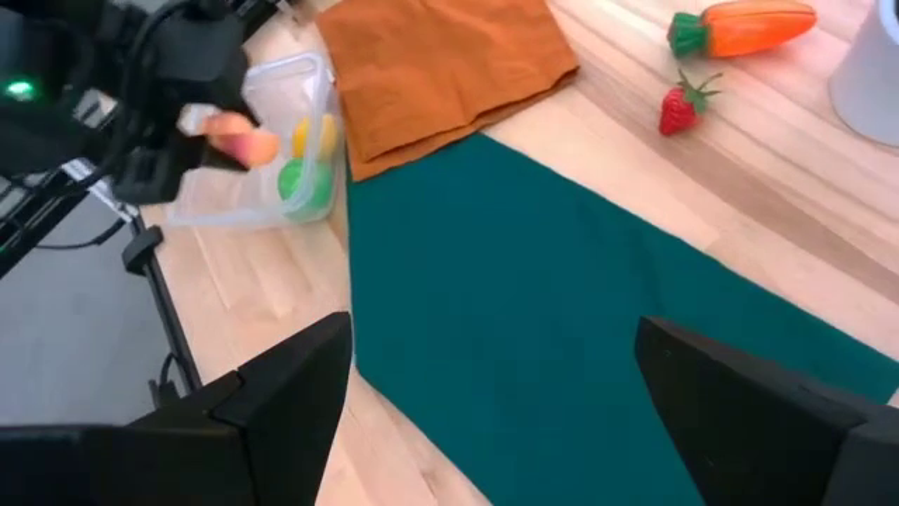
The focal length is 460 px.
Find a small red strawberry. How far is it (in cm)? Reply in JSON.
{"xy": [684, 103], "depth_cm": 32.8}
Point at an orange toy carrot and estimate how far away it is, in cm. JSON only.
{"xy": [738, 28], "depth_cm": 32.9}
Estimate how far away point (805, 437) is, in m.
0.07
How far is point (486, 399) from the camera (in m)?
0.34
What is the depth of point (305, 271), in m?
0.44
